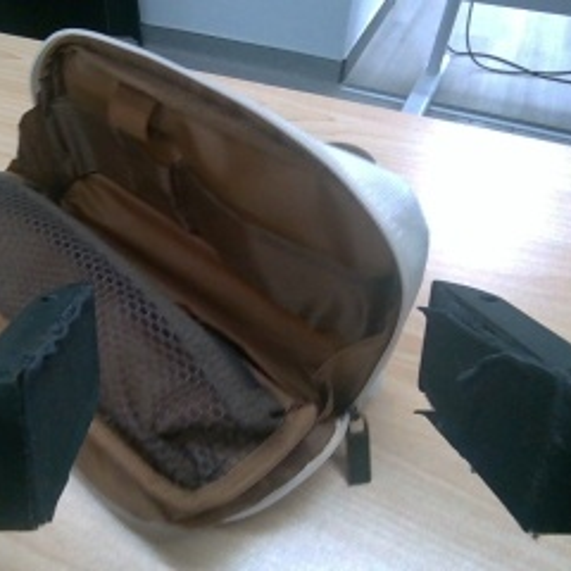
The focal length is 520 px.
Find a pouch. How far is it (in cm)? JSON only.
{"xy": [189, 286], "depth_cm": 26.4}
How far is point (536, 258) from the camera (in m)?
0.288
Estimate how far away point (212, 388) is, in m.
0.169
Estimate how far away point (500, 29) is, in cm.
192.4
